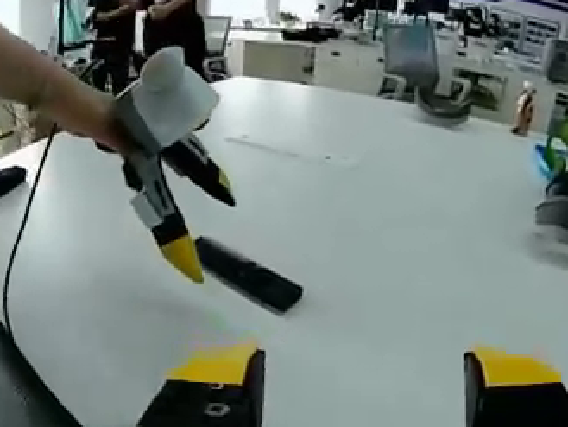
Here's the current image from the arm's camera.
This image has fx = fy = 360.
9 inches: is the table located at (x=401, y=260) farther than that from the camera? yep
15 inches: is point (x=492, y=218) farther than that from the camera? yep
13 inches: is point (x=302, y=180) farther than that from the camera? yep
8.1 inches: is point (x=378, y=315) farther than that from the camera? yep
16 inches: is point (x=297, y=128) farther than that from the camera? yep
6 inches: is point (x=289, y=372) farther than that from the camera? yep
point (x=242, y=63) or point (x=187, y=166) nearer to camera point (x=187, y=166)
